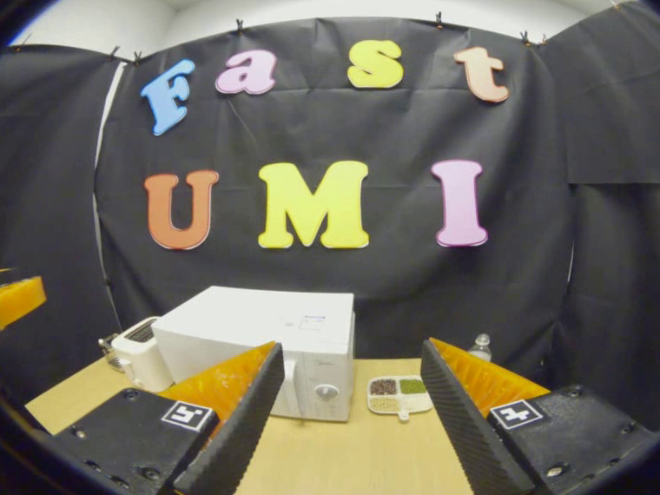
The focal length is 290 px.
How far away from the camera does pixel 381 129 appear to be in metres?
0.82

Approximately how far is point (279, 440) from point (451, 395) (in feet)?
1.83

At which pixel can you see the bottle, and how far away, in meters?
(478,346), 0.505 meters

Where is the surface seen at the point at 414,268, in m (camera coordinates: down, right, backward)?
(0.079, 0.272, -0.861)

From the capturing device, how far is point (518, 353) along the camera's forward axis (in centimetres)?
83.6

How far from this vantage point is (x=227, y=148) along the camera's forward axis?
83.5 centimetres

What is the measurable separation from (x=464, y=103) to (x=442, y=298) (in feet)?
2.52

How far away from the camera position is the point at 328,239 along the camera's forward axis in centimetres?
89.7

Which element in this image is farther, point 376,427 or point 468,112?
point 468,112

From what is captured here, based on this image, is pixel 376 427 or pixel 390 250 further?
pixel 390 250

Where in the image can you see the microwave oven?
(270, 337)

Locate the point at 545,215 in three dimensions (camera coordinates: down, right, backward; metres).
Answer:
(-0.118, 0.744, -0.742)

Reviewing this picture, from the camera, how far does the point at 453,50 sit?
712 mm

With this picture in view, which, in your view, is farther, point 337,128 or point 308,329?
point 337,128

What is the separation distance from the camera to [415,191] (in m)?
0.83

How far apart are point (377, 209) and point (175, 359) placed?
0.74 meters

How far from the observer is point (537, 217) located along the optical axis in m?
0.75

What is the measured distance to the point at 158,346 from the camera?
0.50 metres

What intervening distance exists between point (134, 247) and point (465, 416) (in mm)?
1228
